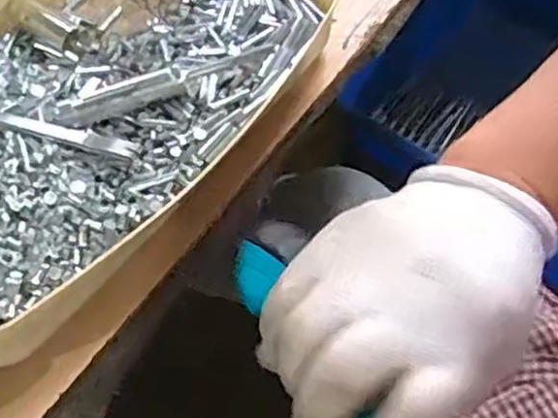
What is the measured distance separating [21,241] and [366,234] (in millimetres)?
196

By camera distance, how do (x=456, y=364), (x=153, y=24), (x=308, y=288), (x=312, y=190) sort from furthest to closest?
(x=312, y=190), (x=153, y=24), (x=308, y=288), (x=456, y=364)

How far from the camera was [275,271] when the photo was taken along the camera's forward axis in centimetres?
31.2

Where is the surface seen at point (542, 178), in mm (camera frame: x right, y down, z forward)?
(113, -13, 302)

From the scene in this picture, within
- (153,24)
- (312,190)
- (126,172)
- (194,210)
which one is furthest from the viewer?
(312,190)

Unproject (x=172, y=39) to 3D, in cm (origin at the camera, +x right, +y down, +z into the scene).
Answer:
(-7.3, -11.7, 47.4)

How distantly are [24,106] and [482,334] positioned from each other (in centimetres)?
32.5

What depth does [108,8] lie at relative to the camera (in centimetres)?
51.4

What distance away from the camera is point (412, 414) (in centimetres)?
23.0

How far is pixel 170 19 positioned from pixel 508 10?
603 millimetres

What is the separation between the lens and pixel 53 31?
47.4 centimetres

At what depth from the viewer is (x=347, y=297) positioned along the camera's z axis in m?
0.25

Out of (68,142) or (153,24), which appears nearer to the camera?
(68,142)

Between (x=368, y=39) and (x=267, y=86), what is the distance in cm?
10.3

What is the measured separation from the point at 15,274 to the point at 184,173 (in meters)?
0.10

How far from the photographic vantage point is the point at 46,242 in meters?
0.36

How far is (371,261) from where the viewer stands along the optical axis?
25.1 centimetres

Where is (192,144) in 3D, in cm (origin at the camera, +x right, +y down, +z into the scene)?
(-5.0, -3.7, 40.0)

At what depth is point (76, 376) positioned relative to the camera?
36.8cm

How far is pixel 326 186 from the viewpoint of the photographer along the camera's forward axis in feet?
2.04

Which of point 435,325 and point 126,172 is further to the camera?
point 126,172

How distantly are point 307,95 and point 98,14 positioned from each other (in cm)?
17.1
